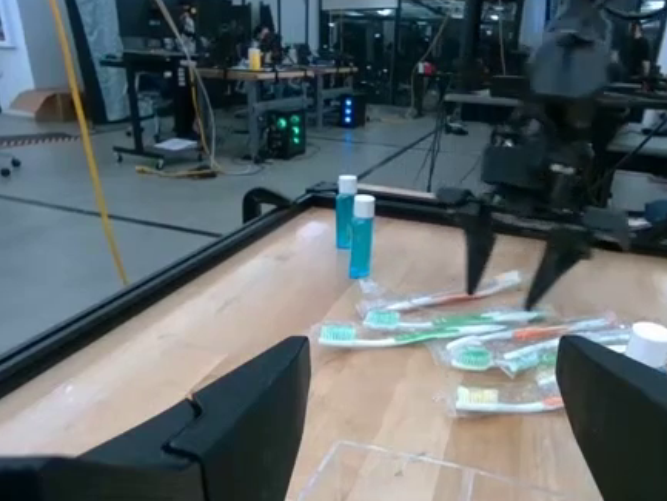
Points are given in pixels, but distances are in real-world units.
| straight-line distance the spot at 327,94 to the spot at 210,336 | 5.9 m. |
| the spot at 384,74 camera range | 6.0 m. |
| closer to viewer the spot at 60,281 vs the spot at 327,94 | The spot at 60,281. |
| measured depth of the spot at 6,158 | 5.0 m. |
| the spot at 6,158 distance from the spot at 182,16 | 2.1 m. |
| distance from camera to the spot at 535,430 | 0.3 m. |
